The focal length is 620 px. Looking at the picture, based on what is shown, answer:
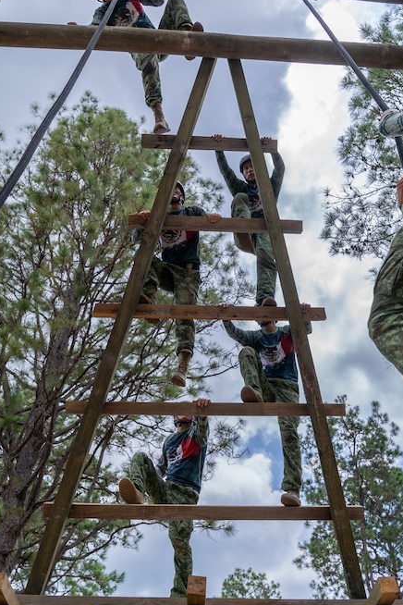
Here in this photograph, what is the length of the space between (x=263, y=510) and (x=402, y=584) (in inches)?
397

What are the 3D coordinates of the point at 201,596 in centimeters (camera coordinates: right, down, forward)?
(0, 105, 217)

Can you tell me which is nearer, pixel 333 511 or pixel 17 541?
pixel 333 511

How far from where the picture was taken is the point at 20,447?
550 centimetres

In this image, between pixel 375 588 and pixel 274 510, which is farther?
pixel 274 510

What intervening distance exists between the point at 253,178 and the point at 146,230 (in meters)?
2.06

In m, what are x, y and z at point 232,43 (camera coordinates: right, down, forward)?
(0.21, -1.74, 4.23)

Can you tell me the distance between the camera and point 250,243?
495 cm

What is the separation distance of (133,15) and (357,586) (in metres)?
4.85

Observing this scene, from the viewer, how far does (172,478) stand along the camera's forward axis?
4.34 metres

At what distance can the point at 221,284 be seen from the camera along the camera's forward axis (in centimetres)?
830

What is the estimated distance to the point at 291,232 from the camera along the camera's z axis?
4084 mm

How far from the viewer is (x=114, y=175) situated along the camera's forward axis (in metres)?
7.56

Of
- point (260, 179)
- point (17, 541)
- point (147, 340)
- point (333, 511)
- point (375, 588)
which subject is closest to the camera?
point (375, 588)

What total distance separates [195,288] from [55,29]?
2.08 meters

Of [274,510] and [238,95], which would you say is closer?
[274,510]

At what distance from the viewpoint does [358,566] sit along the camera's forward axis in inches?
103

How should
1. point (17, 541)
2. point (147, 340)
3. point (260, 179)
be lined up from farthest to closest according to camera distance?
point (147, 340) → point (17, 541) → point (260, 179)

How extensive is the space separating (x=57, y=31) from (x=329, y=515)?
3.35 m

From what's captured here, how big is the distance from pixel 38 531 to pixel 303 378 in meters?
4.53

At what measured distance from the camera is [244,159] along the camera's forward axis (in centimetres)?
560

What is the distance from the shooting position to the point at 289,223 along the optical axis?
13.3 ft

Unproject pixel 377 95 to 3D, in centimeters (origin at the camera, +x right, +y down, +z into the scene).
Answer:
(97, -113, 340)
